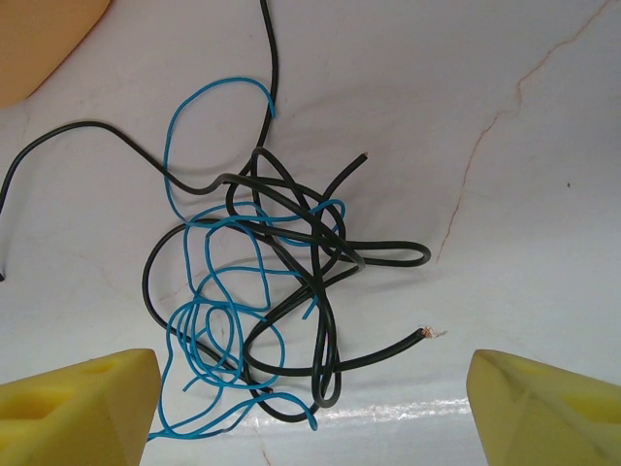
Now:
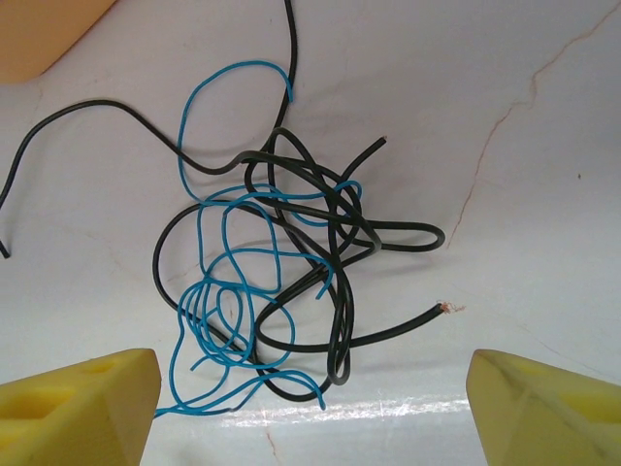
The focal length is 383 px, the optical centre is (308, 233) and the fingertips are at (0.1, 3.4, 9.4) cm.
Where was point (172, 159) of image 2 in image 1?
[158, 179]
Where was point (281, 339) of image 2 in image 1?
[270, 361]
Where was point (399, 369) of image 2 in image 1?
[392, 385]
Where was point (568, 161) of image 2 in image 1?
[555, 170]
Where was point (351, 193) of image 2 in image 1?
[334, 212]
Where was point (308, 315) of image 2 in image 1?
[299, 331]
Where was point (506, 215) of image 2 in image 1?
[496, 226]
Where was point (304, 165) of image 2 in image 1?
[284, 185]
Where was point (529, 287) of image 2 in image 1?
[521, 300]
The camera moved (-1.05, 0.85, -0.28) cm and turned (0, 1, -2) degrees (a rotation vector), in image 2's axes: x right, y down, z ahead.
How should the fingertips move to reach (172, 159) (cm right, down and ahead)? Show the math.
Match in image 1: (158, 179)
Lens distortion: small
Without the rotation = (158, 179) rotated by (0, -1, 2) degrees = (152, 173)
Parallax in x = 152 − 172 = -20 px
Pixels from centre = 152 − 308 = -156 px
Depth = (focal length × move right − pixels from centre × move ahead) ÷ parallax = (383 × (-1.05) − (-156) × (-0.28)) ÷ (-20) = (-402.15 − 43.68) ÷ (-20) = -445.83 ÷ (-20) = 22.3 cm
Right of the camera = (x − centre x) × depth ÷ focal length = (172 − 308) × 22.3 ÷ 383 = -7.9 cm
Down from the camera = (y − centre y) × depth ÷ focal length = (159 − 233) × 22.3 ÷ 383 = -4.3 cm
Offset = (right, down, depth) − fingertips = (-7.9, -4.3, 22.3) − (0.1, 3.4, 9.4) = (-8.0, -7.7, 12.9) cm
If I closed now, would that point be between the fingertips? no
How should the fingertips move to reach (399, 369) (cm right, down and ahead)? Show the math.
Match in image 1: (392, 385)
Lens distortion: small
Without the rotation = (392, 385) rotated by (0, -1, 2) degrees = (380, 387)
Parallax in x = 380 − 399 = -19 px
Pixels from centre = 380 − 308 = 72 px
Depth = (focal length × move right − pixels from centre × move ahead) ÷ parallax = (383 × (-1.05) − 72 × (-0.28)) ÷ (-19) = (-402.15 − (-20.16)) ÷ (-19) = -381.99 ÷ (-19) = 20.1 cm
Right of the camera = (x − centre x) × depth ÷ focal length = (399 − 308) × 20.1 ÷ 383 = 4.8 cm
Down from the camera = (y − centre y) × depth ÷ focal length = (369 − 233) × 20.1 ÷ 383 = 7.1 cm
Offset = (right, down, depth) − fingertips = (4.8, 7.1, 20.1) − (0.1, 3.4, 9.4) = (4.7, 3.7, 10.7) cm
If I closed now, would that point be between the fingertips? no
